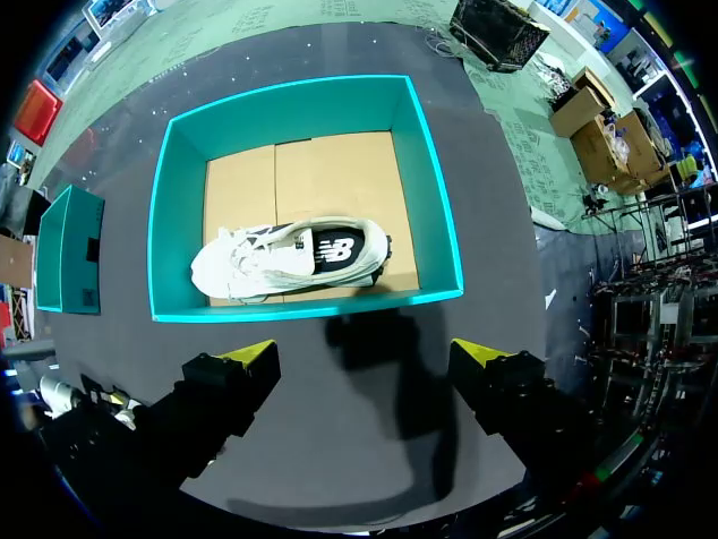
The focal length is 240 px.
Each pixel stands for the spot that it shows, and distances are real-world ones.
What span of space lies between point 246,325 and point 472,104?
180.8 cm

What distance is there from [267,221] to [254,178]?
86 millimetres

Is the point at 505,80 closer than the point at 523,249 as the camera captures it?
No

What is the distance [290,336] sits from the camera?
1.159 feet

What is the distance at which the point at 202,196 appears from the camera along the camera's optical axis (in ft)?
1.15

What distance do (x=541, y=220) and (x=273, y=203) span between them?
59.82 inches

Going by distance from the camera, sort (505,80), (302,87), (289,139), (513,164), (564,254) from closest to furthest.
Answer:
(302,87) < (289,139) < (513,164) < (564,254) < (505,80)

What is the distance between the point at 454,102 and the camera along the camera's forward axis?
1234 millimetres

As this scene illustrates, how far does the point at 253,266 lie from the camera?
0.27 meters

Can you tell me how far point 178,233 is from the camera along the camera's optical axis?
28.4 centimetres

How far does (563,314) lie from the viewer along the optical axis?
3.854 feet

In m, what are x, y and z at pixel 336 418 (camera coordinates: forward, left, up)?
(0.345, 0.038, -0.249)

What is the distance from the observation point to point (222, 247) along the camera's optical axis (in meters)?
0.28

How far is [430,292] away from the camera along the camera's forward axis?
0.25 metres

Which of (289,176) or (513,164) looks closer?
(289,176)

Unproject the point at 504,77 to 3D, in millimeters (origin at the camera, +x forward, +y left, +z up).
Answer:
(1307, -1288, 1686)

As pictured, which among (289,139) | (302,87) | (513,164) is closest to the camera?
(302,87)

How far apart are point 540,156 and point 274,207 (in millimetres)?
1865

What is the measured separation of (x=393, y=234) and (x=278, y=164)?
0.23m

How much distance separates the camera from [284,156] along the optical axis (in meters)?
0.37

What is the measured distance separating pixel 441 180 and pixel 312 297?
240 millimetres

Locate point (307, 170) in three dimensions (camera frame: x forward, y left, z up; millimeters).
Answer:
(369, 86, 164)
